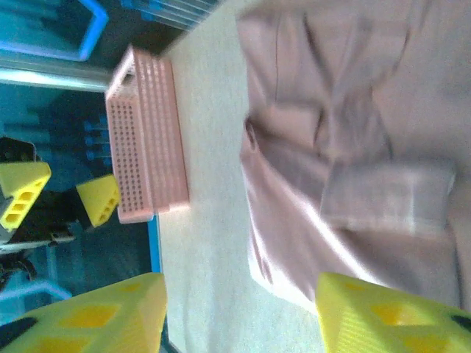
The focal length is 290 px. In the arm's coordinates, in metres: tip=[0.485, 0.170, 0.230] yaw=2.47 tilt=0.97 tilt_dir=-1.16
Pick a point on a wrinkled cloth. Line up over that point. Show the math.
Wrinkled cloth: pixel (314, 119)
Going straight down, the gripper lands at: (448, 213)
Offset right in the picture ≈ -0.137 m
Offset up in the picture ≈ 0.087 m
Picture right, in the arm's axes = (cos(yaw), sin(yaw)) = (cos(2.47), sin(2.47)) = (-0.783, 0.622)
Picture up, in the arm's axes = (-sin(yaw), cos(yaw)) = (-0.622, -0.783)
Move = offset right × picture right + offset up × picture up = -0.137 × (-0.783, 0.622) + 0.087 × (-0.622, -0.783) = (0.053, -0.153) m
Target = tip + move = (0.485, 0.170) + (0.053, -0.153) = (0.538, 0.017) m
Length of the move = √(0.053² + (-0.153)²) = 0.162 m
Lined up before moving (within 0.02 m)? 0.162 ≥ 0.02, so no
